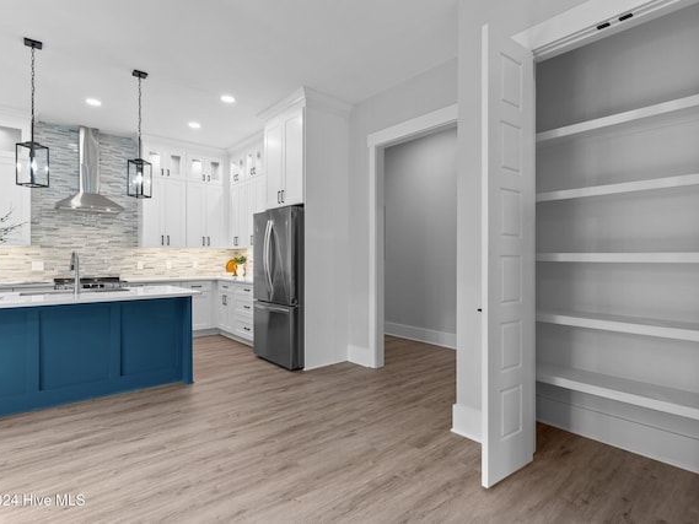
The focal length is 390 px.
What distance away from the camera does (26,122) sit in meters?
5.13

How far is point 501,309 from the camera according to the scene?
6.90 feet

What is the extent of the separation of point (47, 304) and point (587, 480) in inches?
154

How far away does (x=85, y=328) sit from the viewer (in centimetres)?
351

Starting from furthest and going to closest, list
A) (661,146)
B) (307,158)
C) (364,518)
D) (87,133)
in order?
(87,133) → (307,158) → (661,146) → (364,518)

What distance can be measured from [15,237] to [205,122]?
2747 mm

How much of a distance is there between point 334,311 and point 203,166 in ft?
12.1

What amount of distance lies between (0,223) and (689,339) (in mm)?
6706

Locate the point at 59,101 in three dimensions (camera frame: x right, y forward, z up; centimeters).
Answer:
(-335, 471, 187)

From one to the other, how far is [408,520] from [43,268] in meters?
5.76

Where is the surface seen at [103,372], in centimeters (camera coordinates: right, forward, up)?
(-219, 361, -99)

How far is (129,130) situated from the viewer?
5760 millimetres

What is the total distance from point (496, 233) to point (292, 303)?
273 cm

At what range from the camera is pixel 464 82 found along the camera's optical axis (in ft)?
8.93

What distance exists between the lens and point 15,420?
310cm

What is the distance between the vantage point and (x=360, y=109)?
455cm

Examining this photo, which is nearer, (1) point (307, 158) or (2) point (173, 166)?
(1) point (307, 158)

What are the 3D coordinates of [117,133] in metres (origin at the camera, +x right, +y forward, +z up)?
(-3.36, 5.86, 1.87)

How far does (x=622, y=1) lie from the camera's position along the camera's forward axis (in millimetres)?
1966

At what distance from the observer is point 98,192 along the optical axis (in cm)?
572

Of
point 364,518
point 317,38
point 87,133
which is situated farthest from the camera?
point 87,133

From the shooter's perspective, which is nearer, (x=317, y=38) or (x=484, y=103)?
(x=484, y=103)

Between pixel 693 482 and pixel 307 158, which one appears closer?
pixel 693 482
